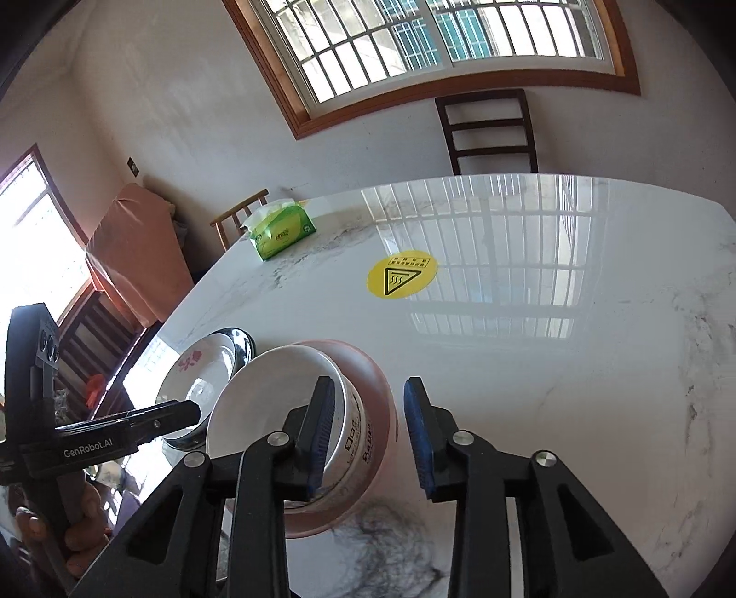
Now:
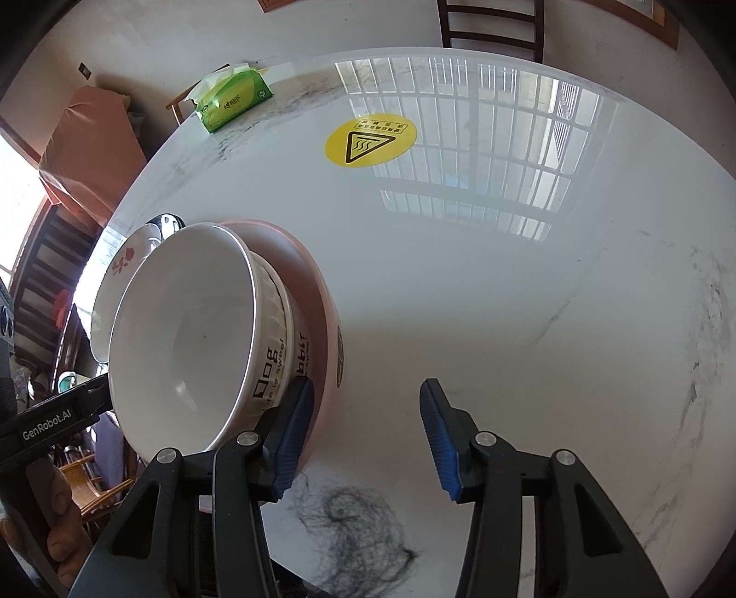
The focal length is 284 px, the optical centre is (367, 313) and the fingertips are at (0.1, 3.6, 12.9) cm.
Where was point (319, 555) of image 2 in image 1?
[344, 567]
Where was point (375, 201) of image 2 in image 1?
[410, 326]
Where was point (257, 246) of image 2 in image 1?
[339, 362]
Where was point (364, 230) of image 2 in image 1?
[405, 347]
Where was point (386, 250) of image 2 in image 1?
[424, 360]
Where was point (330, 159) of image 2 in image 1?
[372, 292]
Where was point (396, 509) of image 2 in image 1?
[431, 529]
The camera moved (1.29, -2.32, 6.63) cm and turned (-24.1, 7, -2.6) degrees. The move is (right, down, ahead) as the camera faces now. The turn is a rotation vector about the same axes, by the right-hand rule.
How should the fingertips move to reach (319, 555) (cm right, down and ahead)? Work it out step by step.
In image 1: (344, 567)
Lens distortion: too large to triangulate
Depth by eye ≈ 13.5 cm
Right of the camera ≈ -3.2 cm
Down from the camera ≈ 16.1 cm
From the fingertips = (right, down, depth) - fingertips = (-3.2, 16.1, 13.5) - (0.1, 3.6, 12.9) = (-3.3, 12.5, 0.6) cm
If I closed now, would that point be between the fingertips? no
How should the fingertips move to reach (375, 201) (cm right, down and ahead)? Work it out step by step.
In image 1: (410, 326)
Lens distortion: small
With the camera's turn undone = (410, 326) rotated by (24.1, -7, 2.6) degrees = (378, 203)
Parallax in x = 378 - 375 = 3 px, too small to triangulate
Depth by eye ≈ 21.4 cm
Right of the camera ≈ 0.6 cm
Down from the camera ≈ -8.9 cm
From the fingertips = (right, down, depth) - fingertips = (0.6, -8.9, 21.4) - (0.1, 3.6, 12.9) = (0.5, -12.5, 8.5) cm
If I closed now, would that point be between the fingertips? no
